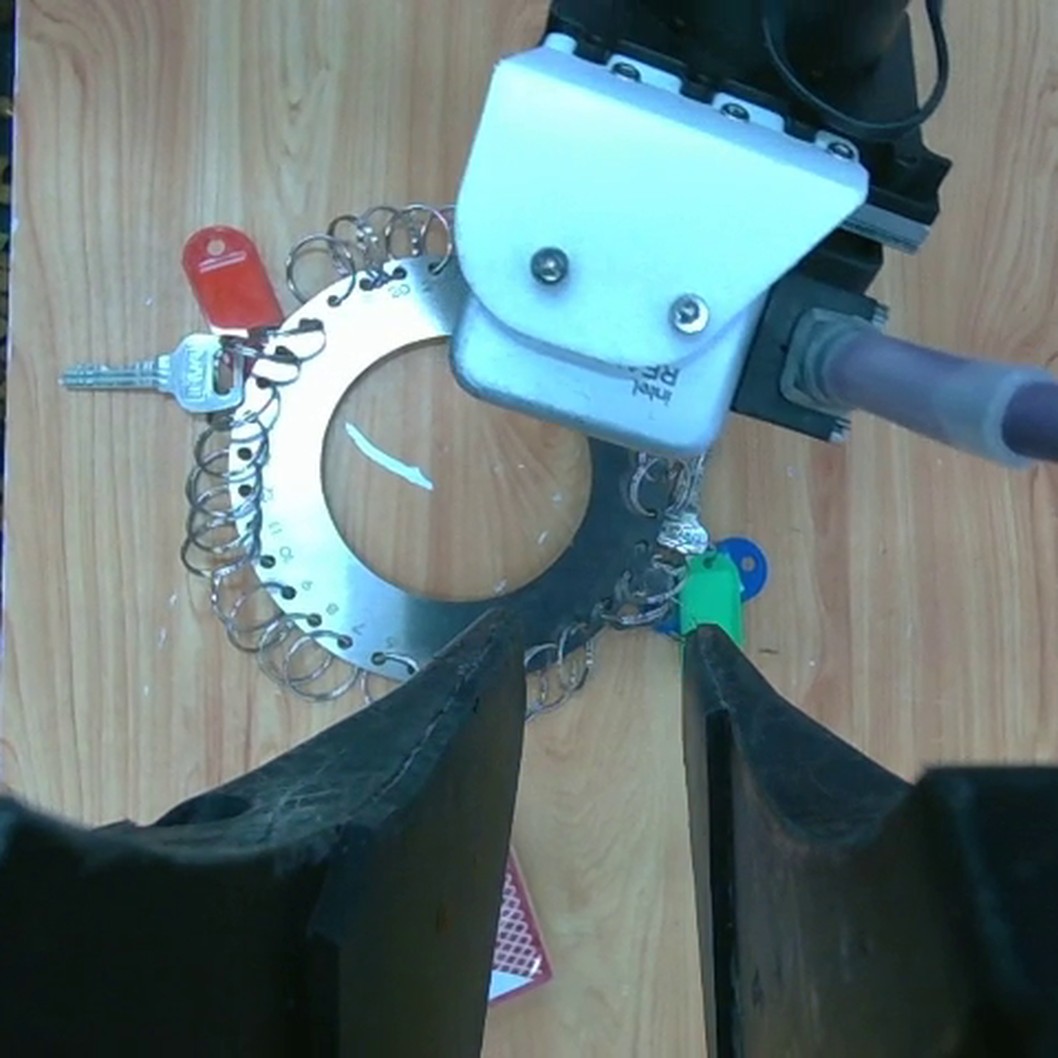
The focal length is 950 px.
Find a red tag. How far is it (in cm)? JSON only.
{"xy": [223, 263], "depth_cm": 29.4}
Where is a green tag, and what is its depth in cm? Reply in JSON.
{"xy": [708, 594], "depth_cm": 32.1}
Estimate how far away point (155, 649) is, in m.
0.285
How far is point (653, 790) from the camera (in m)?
0.321
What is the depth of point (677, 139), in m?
0.123
